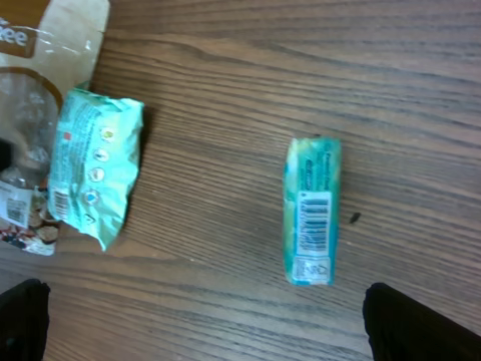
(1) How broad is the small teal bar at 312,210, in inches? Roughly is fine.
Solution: 1 inch
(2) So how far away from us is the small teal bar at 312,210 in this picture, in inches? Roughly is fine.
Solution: 6 inches
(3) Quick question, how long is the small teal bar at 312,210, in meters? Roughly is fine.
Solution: 0.07 meters
